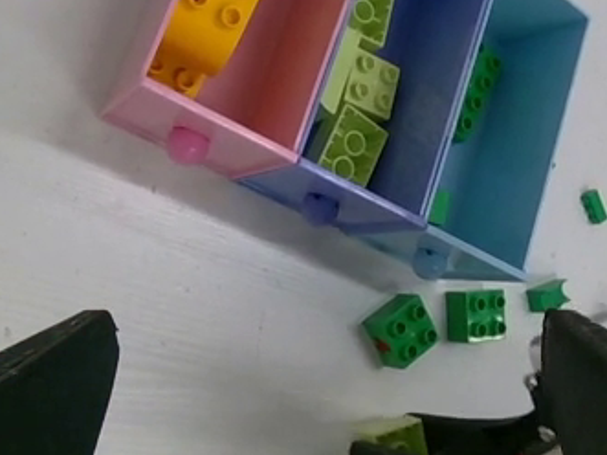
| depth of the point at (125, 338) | 35.0 centimeters |
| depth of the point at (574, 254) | 50.0 centimeters |
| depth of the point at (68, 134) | 34.3 centimeters |
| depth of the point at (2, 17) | 33.3 centimeters |
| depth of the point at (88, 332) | 14.1 centimeters |
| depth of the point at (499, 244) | 40.2 centimeters |
